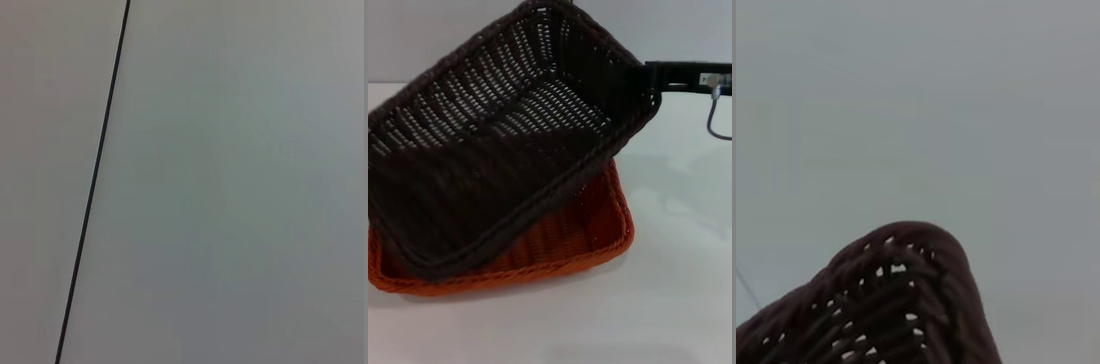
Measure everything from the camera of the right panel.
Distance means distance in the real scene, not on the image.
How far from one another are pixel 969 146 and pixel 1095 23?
0.10 meters

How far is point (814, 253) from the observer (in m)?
0.61

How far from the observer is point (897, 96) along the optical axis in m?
0.49

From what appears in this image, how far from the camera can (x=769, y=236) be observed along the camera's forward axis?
2.051ft

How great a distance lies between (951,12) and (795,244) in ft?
0.78

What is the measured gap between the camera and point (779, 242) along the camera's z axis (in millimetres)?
625

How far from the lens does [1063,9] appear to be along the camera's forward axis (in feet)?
1.35

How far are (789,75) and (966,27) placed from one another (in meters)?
0.12

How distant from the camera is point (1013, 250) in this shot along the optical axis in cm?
51.7

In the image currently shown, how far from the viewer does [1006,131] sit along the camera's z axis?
467 mm

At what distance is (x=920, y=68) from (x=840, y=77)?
2.10 inches

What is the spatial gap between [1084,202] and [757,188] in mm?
227

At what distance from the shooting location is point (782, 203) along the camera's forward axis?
0.60 metres

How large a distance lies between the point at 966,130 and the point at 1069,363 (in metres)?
0.16

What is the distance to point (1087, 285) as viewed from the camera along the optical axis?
50.6cm

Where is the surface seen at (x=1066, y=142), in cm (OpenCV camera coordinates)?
(7.1, -1.9, 45.4)

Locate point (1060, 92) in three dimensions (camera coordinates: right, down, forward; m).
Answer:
(0.066, -0.042, 0.438)

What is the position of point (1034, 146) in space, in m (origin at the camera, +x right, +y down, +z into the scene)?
(0.058, -0.018, 0.465)
